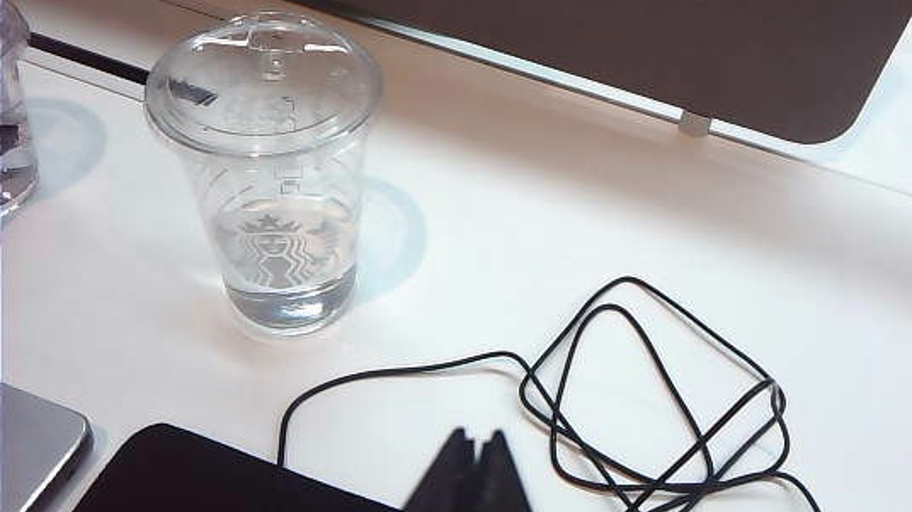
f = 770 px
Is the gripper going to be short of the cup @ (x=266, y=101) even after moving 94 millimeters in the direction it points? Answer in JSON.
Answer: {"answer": true}
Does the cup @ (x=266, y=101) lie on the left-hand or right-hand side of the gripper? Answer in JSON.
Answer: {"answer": "left"}
